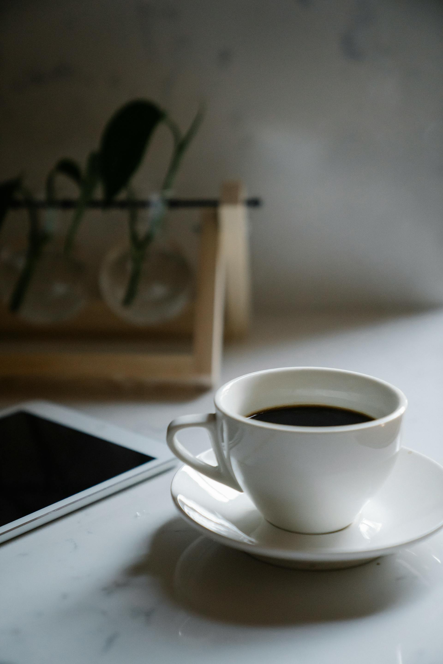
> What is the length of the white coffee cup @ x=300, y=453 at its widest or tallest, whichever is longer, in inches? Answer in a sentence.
The longest side of the white coffee cup @ x=300, y=453 is approximately 4.3 in.
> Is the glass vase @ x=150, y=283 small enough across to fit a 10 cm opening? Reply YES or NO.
YES
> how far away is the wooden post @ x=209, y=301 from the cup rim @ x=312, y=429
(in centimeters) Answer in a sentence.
Measured point to point, the cup rim @ x=312, y=429 and the wooden post @ x=209, y=301 are 33.1 cm apart.
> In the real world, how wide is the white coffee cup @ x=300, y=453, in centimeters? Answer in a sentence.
The white coffee cup @ x=300, y=453 measures 7.8 cm across.
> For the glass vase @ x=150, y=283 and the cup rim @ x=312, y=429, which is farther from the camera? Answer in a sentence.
Measured from the camera, the farther of the glass vase @ x=150, y=283 and the cup rim @ x=312, y=429 is the glass vase.
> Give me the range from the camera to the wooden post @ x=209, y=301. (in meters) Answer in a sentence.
The range from the camera to the wooden post @ x=209, y=301 is 0.735 m.
